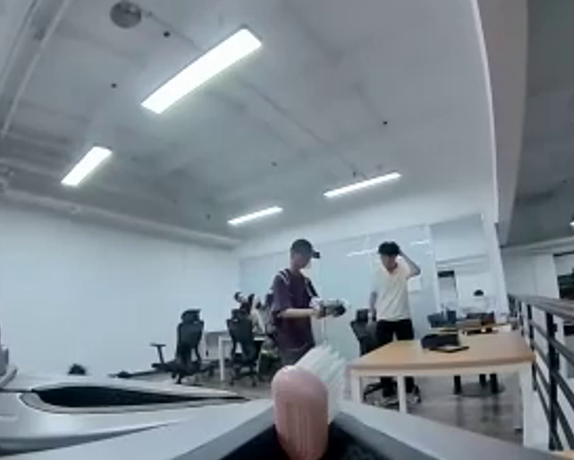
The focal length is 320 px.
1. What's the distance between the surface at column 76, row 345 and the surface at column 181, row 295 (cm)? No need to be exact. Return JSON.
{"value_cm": 204}
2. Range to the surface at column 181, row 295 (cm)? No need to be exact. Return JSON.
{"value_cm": 579}
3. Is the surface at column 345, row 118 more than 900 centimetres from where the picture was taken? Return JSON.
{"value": false}
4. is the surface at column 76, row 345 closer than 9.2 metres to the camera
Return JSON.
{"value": true}
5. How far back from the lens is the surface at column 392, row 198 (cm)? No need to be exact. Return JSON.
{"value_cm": 537}
